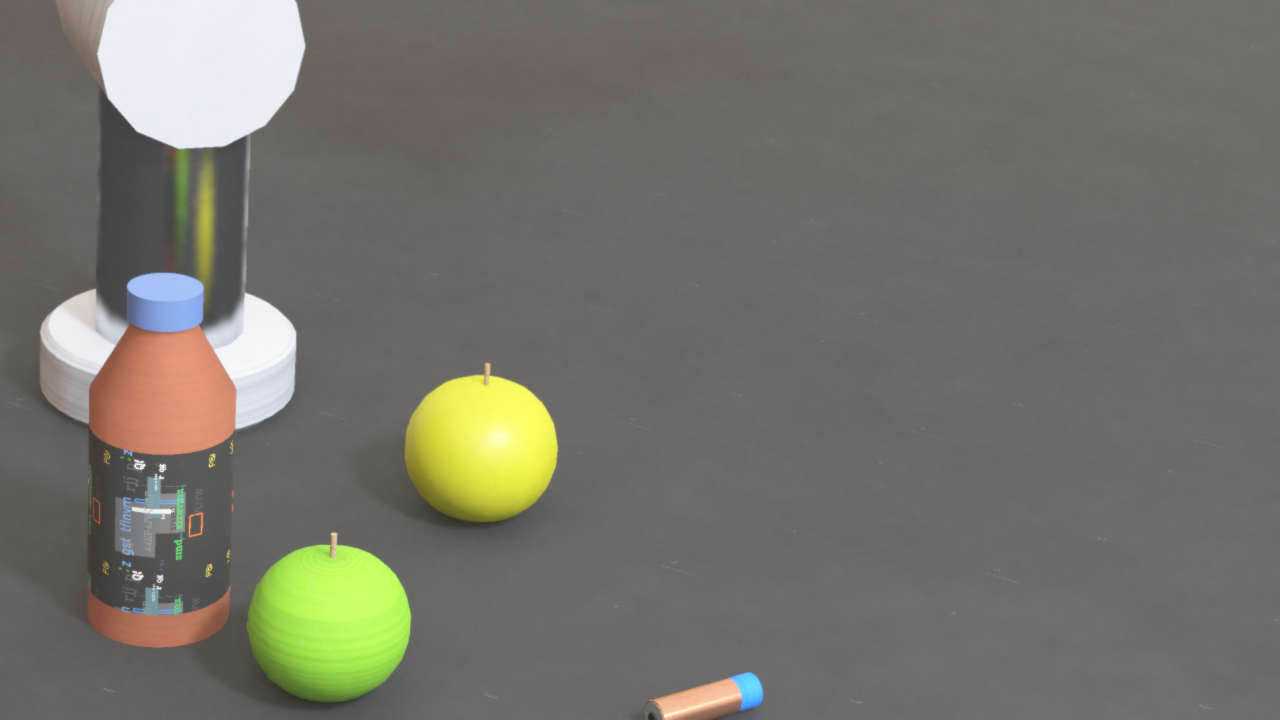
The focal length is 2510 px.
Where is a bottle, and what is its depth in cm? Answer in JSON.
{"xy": [161, 473], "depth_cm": 100.3}
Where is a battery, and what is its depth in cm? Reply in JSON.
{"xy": [708, 700], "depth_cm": 101.4}
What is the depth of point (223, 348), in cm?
123.0
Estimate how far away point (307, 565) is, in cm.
99.0
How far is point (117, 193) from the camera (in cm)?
119.1
